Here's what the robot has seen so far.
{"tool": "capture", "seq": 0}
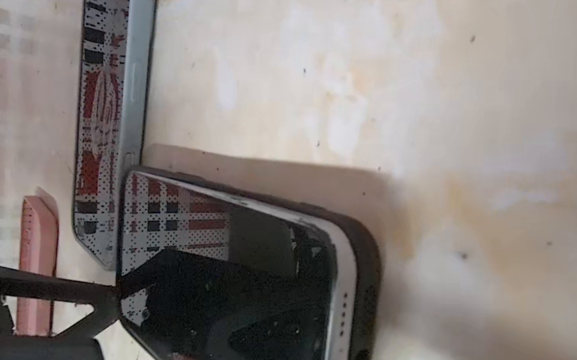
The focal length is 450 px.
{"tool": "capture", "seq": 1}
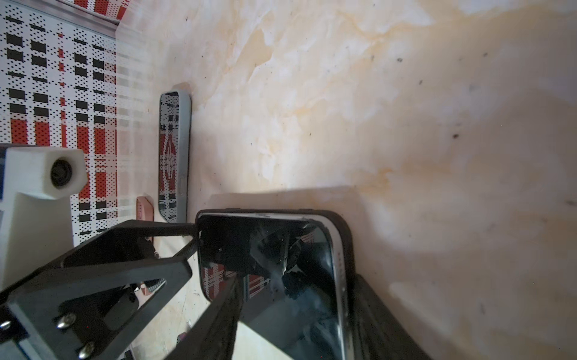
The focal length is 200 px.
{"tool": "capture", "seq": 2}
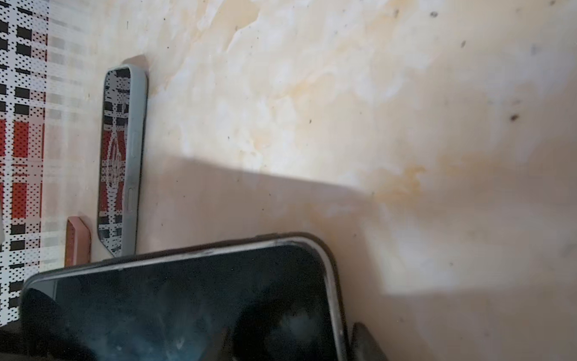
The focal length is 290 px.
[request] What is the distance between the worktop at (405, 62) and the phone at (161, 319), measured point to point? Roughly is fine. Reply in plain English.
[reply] Looks like 0.12 m.
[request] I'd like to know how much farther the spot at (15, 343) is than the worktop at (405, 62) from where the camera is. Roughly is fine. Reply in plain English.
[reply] Just about 0.06 m.
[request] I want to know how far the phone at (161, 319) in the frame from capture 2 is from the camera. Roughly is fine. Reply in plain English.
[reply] Maybe 0.11 m.
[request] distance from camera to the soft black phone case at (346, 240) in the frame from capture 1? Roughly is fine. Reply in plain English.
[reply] About 0.09 m.
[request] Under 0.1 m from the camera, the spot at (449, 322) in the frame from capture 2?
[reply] yes
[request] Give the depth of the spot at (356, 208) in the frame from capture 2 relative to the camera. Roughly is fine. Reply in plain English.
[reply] Its depth is about 0.10 m.
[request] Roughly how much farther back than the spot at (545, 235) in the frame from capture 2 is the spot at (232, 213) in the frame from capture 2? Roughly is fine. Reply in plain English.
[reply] Around 0.08 m, I think.
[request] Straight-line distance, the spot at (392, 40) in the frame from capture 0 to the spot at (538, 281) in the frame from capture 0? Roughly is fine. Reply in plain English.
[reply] approx 0.06 m
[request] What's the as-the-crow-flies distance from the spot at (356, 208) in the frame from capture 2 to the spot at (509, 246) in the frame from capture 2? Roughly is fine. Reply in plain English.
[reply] Approximately 0.04 m.
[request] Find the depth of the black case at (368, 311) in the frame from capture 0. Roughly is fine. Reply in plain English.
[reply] I'd say 0.11 m.
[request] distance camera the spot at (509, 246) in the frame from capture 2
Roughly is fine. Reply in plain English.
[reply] The depth is 0.07 m.
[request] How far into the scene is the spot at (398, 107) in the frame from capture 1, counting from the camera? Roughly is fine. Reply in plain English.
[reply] Maybe 0.08 m.
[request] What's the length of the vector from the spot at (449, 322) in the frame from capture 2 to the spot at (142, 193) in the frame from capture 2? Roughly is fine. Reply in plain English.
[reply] Looks like 0.22 m.
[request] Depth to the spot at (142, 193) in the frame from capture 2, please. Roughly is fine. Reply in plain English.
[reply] About 0.23 m.
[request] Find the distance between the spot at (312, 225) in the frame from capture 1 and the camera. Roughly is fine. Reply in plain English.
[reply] Somewhere near 0.09 m.
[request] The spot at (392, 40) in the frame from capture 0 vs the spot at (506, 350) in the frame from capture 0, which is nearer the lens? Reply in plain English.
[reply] The spot at (506, 350) in the frame from capture 0 is nearer.
